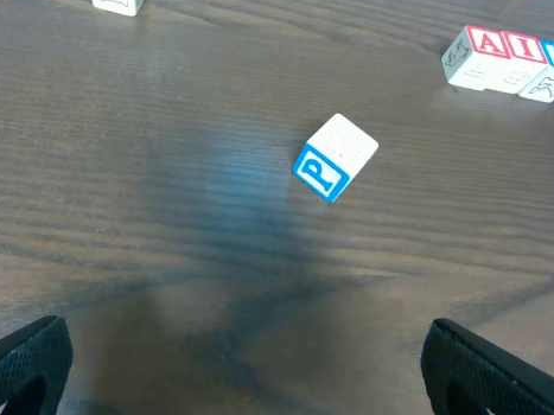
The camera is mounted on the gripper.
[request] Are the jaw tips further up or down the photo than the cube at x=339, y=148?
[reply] down
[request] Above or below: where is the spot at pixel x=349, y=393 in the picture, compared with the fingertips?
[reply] below
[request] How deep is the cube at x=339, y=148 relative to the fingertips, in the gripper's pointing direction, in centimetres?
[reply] ~12.2 centimetres
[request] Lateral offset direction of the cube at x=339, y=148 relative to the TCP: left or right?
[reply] right
